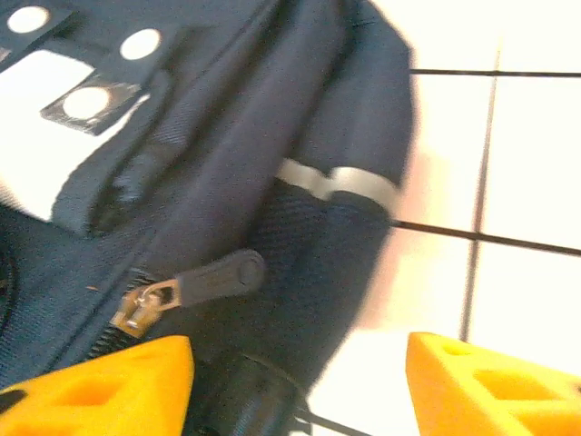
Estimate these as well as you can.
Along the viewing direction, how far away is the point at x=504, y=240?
about 169 millimetres
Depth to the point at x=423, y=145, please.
about 197 millimetres
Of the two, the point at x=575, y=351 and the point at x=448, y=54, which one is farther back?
the point at x=448, y=54
